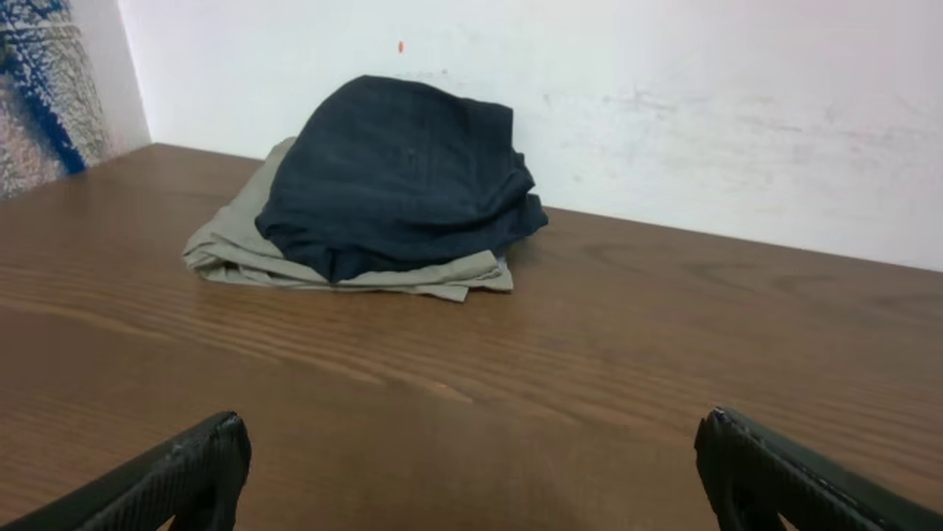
teleop check: sideways distance from claw to the khaki garment at pixel (230, 255), in cm? Roughly is fine.

left 20 cm

my fingertips and the black garment at pixel (404, 182), less than 20 cm apart? (yes/no)

no

Camera-to-khaki garment at pixel (230, 255) range, in cm? Roughly is fine.

about 39 cm

